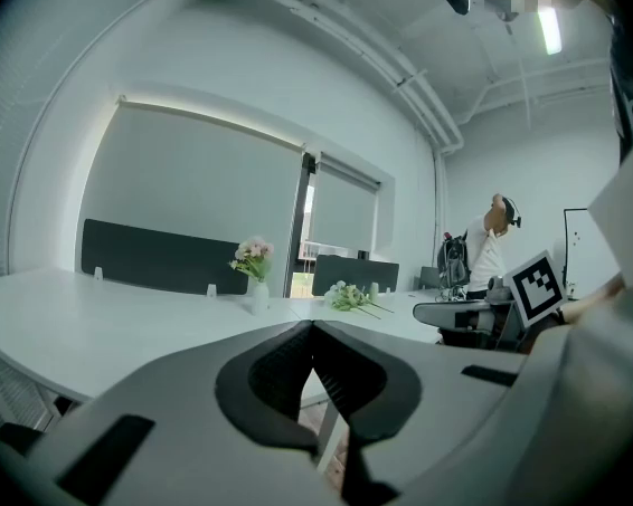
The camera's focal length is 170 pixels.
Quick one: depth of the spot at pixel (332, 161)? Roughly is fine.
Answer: 1.16 m.
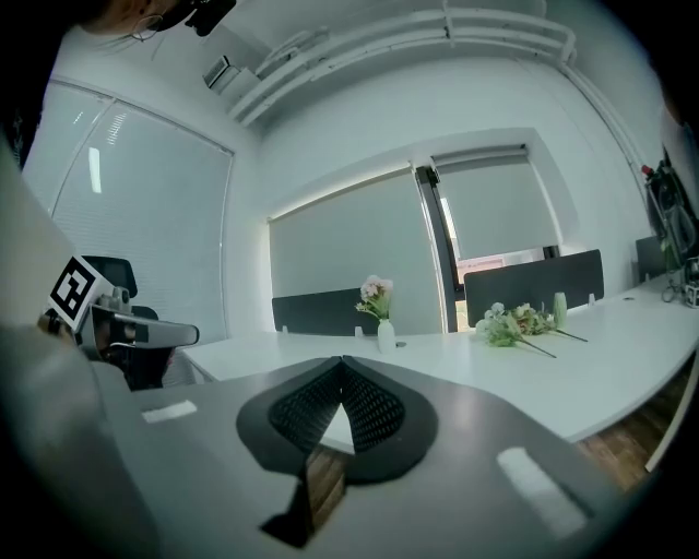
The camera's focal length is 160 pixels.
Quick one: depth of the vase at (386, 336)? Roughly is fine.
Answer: 0.56 m.
